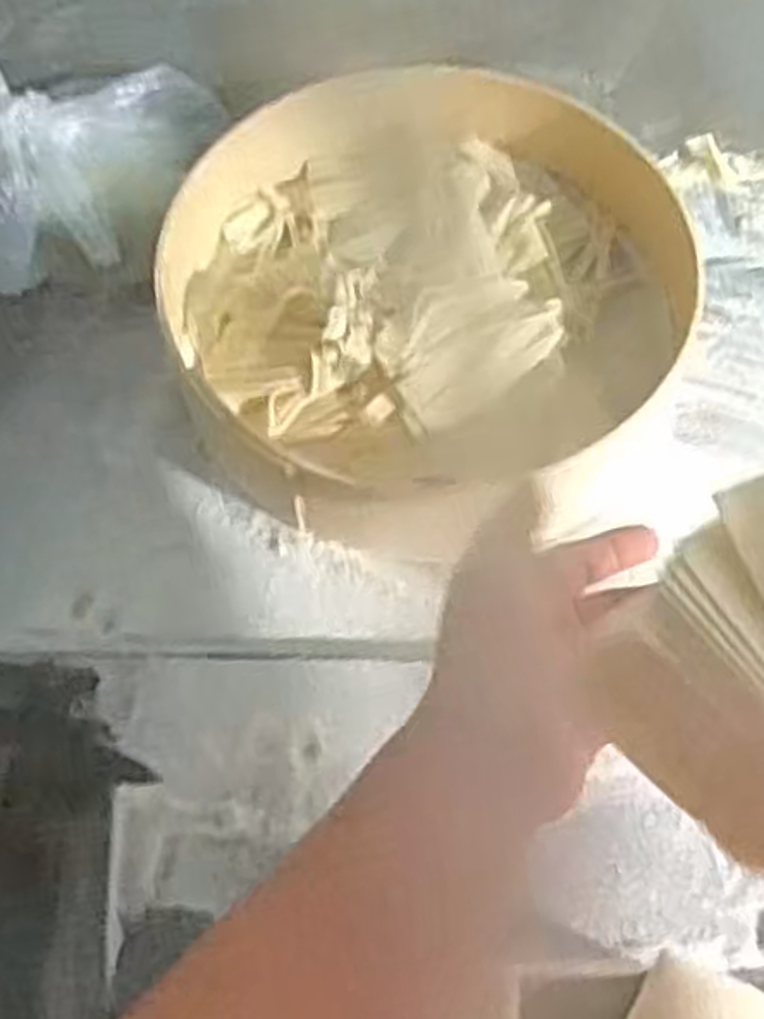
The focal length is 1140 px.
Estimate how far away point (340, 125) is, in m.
0.610
